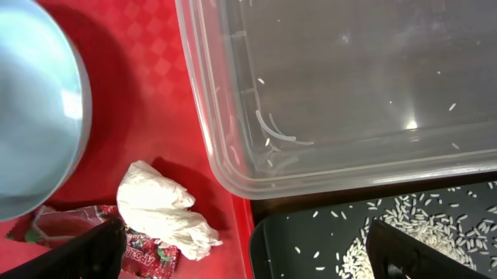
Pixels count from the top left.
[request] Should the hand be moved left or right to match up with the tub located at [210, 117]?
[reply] Left.
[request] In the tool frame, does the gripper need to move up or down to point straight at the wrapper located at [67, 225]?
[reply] Down.
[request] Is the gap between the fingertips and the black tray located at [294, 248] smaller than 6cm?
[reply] No.
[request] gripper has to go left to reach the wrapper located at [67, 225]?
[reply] Yes.
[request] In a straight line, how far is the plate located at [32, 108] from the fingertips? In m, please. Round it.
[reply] About 0.23m.
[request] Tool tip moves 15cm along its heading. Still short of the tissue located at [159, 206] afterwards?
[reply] No.
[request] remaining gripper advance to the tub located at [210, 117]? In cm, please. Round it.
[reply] About 3cm.
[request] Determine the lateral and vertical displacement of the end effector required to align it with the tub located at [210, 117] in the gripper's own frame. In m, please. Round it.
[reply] Left: 0.02m, then up: 0.03m.
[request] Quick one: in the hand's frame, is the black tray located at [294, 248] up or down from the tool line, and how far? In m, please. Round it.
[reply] Down: 0.10m.
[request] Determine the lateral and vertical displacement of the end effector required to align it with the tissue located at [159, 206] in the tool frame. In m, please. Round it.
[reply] Left: 0.06m, then down: 0.05m.
